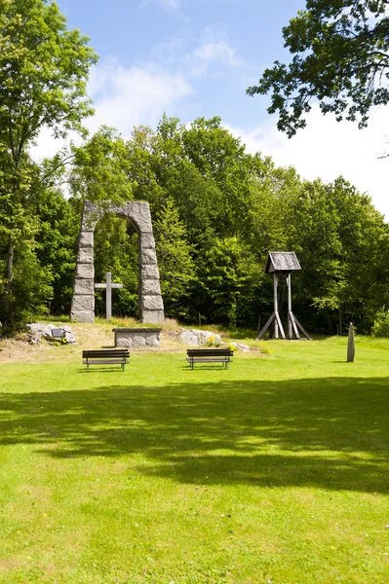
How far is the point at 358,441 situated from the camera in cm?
715

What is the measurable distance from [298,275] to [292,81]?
87.3 feet

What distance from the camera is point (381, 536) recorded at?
422 cm

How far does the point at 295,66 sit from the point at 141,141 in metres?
36.5

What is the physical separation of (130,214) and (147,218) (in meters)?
1.02

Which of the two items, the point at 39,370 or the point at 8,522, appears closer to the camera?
the point at 8,522

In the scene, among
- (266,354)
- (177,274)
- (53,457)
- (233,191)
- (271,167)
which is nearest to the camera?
(53,457)

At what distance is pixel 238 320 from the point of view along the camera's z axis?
38562mm

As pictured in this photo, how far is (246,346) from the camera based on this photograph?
73.9ft

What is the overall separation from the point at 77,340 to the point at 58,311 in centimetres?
1567

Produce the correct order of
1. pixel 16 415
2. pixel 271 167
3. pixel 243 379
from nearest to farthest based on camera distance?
pixel 16 415 → pixel 243 379 → pixel 271 167

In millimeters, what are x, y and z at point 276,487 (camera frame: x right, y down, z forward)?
(881, 2103, 5285)

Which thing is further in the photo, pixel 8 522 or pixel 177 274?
pixel 177 274

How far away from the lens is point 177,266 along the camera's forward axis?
122 feet

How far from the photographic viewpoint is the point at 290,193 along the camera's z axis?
4784 centimetres

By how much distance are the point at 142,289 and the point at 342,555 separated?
79.1 ft

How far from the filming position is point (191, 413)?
9.17m

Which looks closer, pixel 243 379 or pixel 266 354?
pixel 243 379

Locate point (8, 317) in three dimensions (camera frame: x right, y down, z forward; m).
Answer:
(-8.18, 1.14, 21.59)

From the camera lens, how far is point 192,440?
716 centimetres

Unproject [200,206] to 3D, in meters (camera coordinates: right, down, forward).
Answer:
(0.50, -7.24, 41.72)

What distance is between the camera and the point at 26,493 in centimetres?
521

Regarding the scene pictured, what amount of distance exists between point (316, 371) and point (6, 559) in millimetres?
13460
